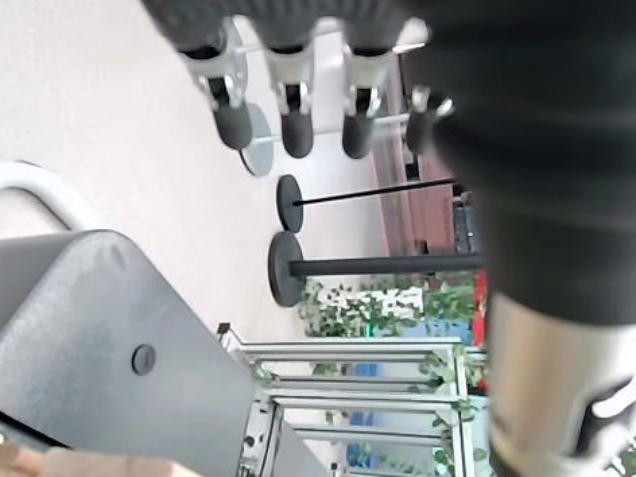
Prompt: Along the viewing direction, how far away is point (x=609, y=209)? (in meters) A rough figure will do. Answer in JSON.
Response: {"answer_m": 0.06}

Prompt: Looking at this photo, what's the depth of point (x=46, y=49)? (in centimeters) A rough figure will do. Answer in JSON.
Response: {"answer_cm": 87}

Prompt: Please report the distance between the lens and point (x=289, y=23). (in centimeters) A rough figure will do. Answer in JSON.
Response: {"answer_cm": 10}

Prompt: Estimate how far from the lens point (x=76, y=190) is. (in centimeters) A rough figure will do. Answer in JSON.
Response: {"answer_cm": 88}

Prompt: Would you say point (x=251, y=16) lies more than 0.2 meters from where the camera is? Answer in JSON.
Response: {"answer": false}

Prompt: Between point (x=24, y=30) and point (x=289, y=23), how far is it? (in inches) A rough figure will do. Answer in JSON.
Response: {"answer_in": 37}

